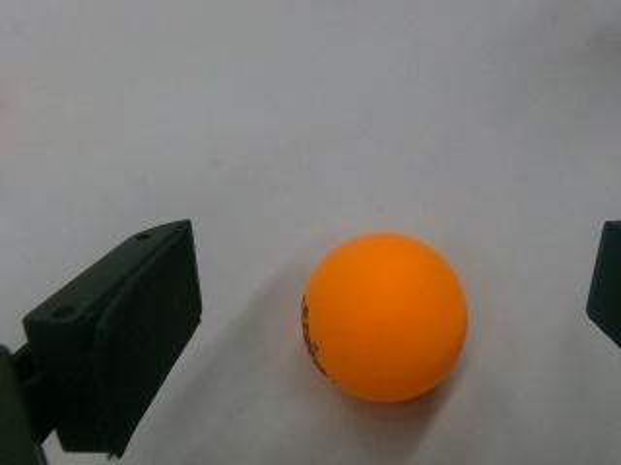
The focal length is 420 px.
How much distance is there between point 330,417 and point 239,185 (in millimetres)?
82

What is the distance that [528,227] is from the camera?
0.15 metres

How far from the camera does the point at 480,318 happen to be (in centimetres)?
12.6

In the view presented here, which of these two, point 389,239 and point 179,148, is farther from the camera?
point 179,148

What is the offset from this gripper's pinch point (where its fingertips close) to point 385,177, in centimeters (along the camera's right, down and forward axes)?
(0.8, -2.3, 4.6)

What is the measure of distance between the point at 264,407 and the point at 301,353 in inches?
0.66

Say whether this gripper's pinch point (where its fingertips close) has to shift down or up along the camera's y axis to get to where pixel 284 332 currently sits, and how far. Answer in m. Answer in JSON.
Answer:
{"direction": "down", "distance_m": 0.026}

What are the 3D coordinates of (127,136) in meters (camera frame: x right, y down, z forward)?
(-0.067, -0.035, 0.160)

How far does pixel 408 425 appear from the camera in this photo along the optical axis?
10.8 centimetres

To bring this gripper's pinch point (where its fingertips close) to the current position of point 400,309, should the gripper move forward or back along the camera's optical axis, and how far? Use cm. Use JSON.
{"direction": "back", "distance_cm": 2.4}

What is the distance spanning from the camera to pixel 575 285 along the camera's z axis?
0.13 metres

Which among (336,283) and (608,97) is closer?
(336,283)

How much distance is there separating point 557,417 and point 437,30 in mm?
192

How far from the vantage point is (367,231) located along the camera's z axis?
0.465 feet

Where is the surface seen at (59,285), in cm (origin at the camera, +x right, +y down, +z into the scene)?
(-7.1, 1.5, 12.6)

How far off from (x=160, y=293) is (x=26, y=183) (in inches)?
3.91

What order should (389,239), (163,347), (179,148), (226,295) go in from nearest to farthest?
(163,347) → (389,239) → (226,295) → (179,148)

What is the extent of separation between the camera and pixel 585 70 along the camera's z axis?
20.5 centimetres

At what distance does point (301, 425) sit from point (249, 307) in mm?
36

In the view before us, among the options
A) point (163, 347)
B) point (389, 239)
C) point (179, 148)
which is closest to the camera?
point (163, 347)

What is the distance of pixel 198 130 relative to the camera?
164 millimetres

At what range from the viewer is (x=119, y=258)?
77 mm

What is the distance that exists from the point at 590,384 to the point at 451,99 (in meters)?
0.13

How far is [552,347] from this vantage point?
0.12 meters

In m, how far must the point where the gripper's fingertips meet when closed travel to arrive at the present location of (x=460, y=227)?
0.05

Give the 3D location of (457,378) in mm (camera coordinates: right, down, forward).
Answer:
(41, 41, 115)
